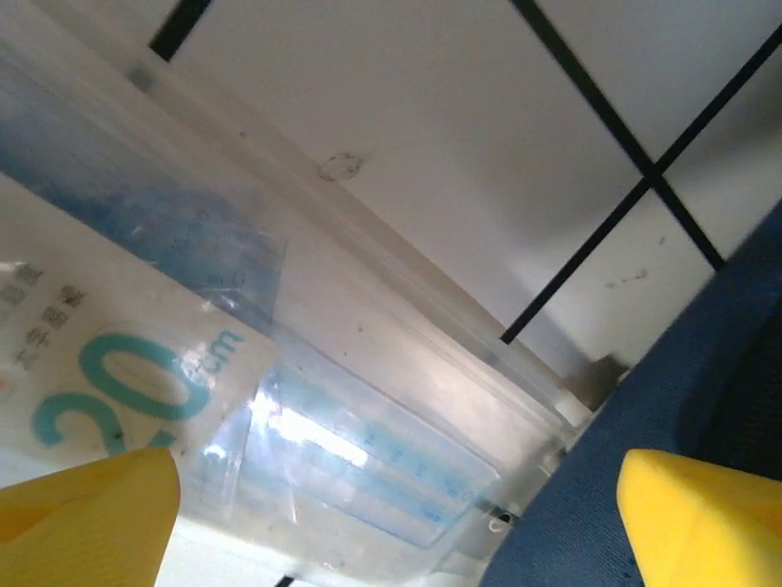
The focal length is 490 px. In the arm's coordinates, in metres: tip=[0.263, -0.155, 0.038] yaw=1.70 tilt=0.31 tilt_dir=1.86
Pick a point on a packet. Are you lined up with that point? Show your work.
Packet: at (306, 367)
Where the gripper would land: (357, 384)
Error right in the picture ≈ -0.012 m
Error up in the picture ≈ 0.007 m
Picture right, in the arm's axes = (cos(yaw), sin(yaw)) = (cos(1.70), sin(1.70)) = (-0.129, 0.992)
Picture up, in the arm's axes = (-sin(yaw), cos(yaw)) = (-0.992, -0.129)
Move = error right × picture right + error up × picture up = -0.012 × (-0.129, 0.992) + 0.007 × (-0.992, -0.129) = (-0.005, -0.013) m
Target = tip + move = (0.263, -0.155) + (-0.005, -0.013) = (0.258, -0.168) m
Distance to move = √((-0.005)² + (-0.013)²) = 0.014 m
Lined up (within 0.02 m)? 0.014 < 0.02, so yes
